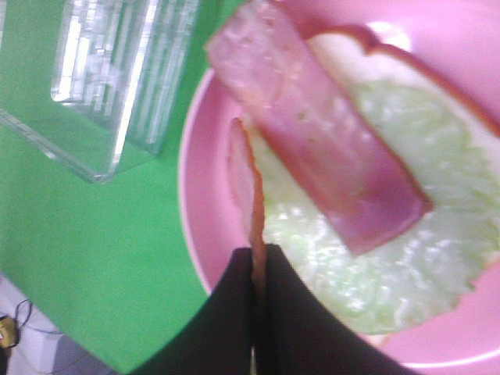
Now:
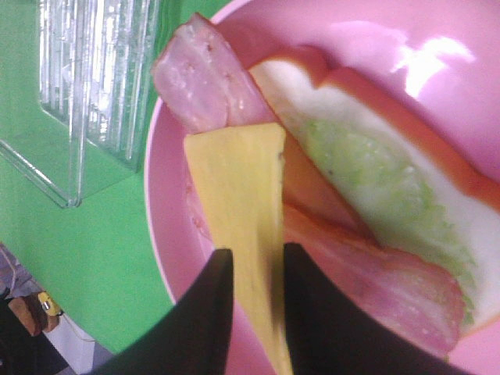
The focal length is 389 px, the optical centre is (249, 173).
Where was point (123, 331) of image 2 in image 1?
[124, 329]
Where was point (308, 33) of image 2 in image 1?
[351, 16]
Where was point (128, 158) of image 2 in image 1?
[151, 143]
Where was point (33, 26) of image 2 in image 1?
[55, 19]
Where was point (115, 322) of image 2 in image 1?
[114, 320]
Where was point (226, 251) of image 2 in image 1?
on the gripper
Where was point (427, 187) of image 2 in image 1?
[466, 132]
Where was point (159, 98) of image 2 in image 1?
[210, 71]
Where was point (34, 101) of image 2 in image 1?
[47, 93]
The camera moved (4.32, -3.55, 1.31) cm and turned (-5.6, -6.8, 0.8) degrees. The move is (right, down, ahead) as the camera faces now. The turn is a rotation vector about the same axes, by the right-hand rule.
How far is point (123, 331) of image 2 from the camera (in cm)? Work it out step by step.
Match in image 1: (124, 329)
Lens distortion: small
Without the rotation = (124, 329) rotated by (5.6, 6.8, -0.8) degrees = (178, 284)
Shift in x = 178 - 123 = 55 px
Pixels from centre = 178 - 249 = -71 px
Depth = (focal length * move right - pixels from centre * move ahead) / shift = (389 * 4.32 - (-71) * 1.31) / 55 = (1680.48 - (-93.01)) / 55 = 1773.49 / 55 = 32.2 cm
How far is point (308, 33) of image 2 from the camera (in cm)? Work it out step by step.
Match in image 1: (351, 16)
Lens distortion: small
Without the rotation = (351, 16) rotated by (5.6, 6.8, -0.8) degrees = (406, -40)
Shift in x = 406 - 308 = 98 px
Pixels from centre = 406 - 249 = 157 px
Depth = (focal length * move right - pixels from centre * move ahead) / shift = (389 * 4.32 - 157 * 1.31) / 98 = (1680.48 - 205.67) / 98 = 1474.81 / 98 = 15.0 cm
